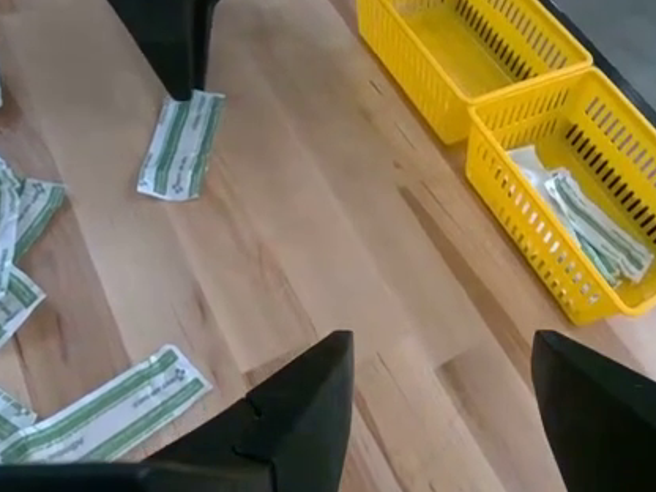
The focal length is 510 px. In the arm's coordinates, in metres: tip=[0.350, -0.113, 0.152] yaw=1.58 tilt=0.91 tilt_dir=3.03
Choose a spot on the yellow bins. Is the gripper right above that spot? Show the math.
Yellow bins: at (581, 183)
Where the gripper would land: (371, 474)
Error right in the picture ≈ 0.140 m
Error up in the picture ≈ 0.196 m
Picture right, in the arm's axes = (cos(yaw), sin(yaw)) = (cos(1.58), sin(1.58)) = (-0.009, 1.000)
Picture up, in the arm's axes = (-sin(yaw), cos(yaw)) = (-1.000, -0.009)
Move = error right * picture right + error up * picture up = 0.140 * (-0.009, 1.000) + 0.196 * (-1.000, -0.009) = (-0.197, 0.138) m
Target = tip + move = (0.350, -0.113) + (-0.197, 0.138) = (0.153, 0.025) m
Length of the move = sqrt((-0.197)^2 + 0.138^2) = 0.241 m
Lined up (within 0.02 m)? 0.241 >= 0.02, so no
